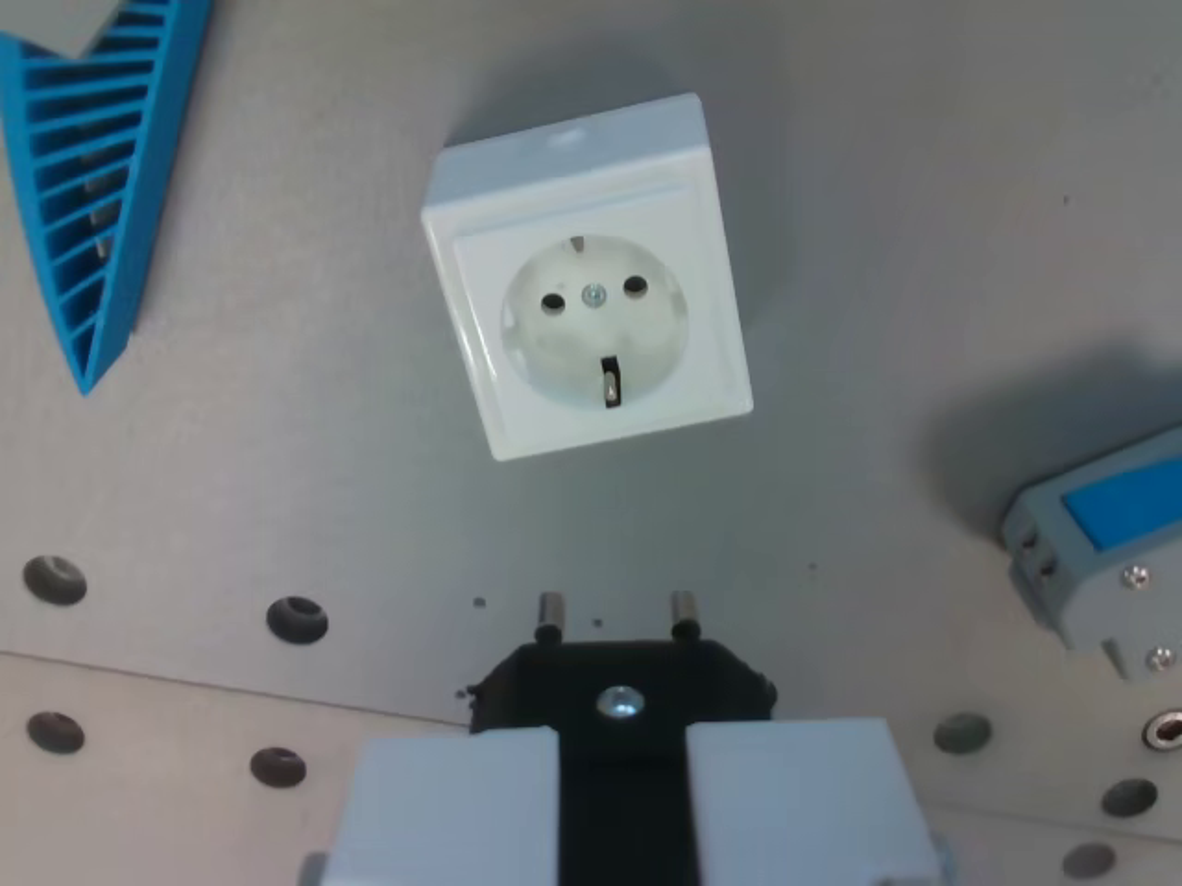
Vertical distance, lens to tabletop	10.7 inches
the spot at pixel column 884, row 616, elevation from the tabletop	0.0 inches
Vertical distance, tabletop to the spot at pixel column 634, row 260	1.5 inches
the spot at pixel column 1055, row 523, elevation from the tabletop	0.8 inches
